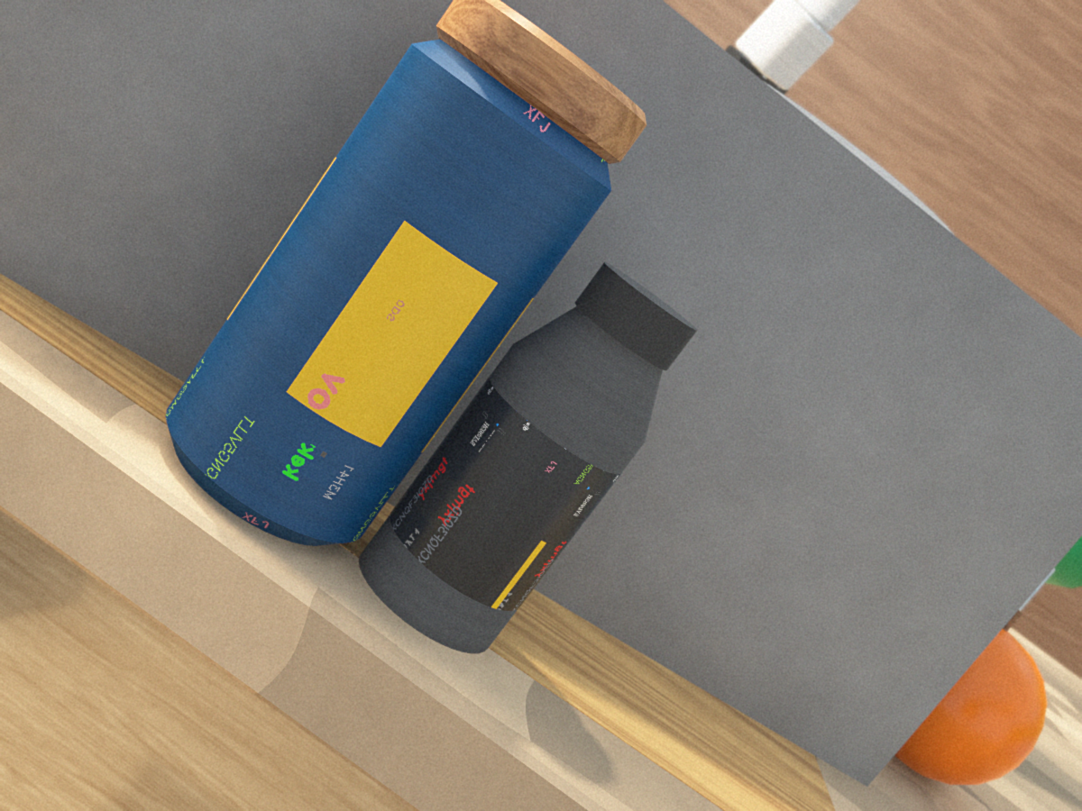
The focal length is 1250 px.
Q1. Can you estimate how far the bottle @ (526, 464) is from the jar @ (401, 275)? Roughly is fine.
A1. 6 centimeters.

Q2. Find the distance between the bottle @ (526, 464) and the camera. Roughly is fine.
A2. 31 centimeters.

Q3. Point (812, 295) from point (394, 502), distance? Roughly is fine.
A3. 15 centimeters.

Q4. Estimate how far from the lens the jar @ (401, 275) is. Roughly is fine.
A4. 29 centimeters.

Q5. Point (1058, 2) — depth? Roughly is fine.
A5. 279 centimeters.

